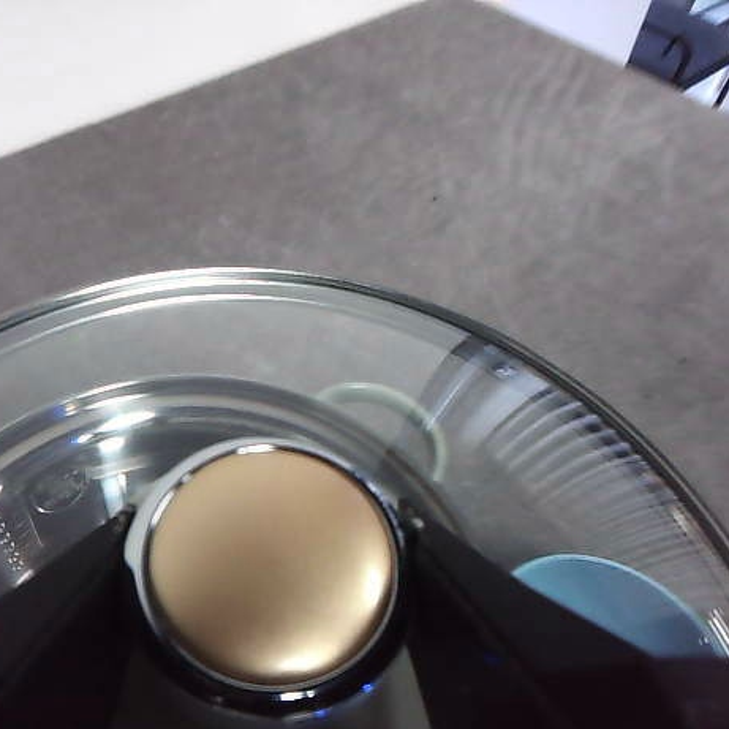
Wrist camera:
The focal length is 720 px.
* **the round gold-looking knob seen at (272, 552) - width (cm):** 3
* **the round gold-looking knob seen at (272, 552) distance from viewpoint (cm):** 10
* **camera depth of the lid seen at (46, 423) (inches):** 7
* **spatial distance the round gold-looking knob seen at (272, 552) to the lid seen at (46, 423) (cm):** 9
